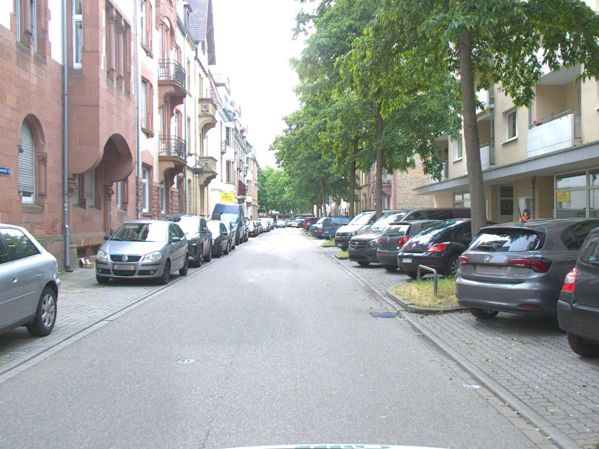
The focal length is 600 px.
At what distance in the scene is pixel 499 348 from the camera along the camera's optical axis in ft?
23.8

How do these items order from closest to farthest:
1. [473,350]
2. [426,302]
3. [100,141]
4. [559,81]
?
[473,350] → [426,302] → [100,141] → [559,81]

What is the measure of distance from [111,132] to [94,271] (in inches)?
160

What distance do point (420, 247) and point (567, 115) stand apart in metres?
12.8

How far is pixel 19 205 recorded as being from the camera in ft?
47.0

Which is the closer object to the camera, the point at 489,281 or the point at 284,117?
the point at 489,281

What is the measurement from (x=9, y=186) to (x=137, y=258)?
10.7ft

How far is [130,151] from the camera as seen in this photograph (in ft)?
67.5

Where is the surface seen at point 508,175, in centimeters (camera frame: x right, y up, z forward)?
(828, 185, 2380)

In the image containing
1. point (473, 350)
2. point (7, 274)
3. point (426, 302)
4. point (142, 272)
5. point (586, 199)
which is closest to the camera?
point (7, 274)

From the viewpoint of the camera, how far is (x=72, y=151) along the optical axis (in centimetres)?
1715

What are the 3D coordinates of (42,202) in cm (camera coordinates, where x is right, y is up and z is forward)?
(-669, 53, 1587)

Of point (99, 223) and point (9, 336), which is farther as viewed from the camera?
point (99, 223)

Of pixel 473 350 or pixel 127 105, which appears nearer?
pixel 473 350

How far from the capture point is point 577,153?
17.6m

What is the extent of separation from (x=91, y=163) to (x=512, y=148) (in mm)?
17988

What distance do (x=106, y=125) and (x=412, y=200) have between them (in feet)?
117

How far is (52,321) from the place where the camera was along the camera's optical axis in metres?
8.10

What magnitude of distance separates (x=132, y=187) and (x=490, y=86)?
15.1 meters

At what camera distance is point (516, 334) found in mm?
8171

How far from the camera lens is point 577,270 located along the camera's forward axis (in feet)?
21.9

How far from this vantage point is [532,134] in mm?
23403

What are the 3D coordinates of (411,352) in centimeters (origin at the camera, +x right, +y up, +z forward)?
(133, -145, 717)
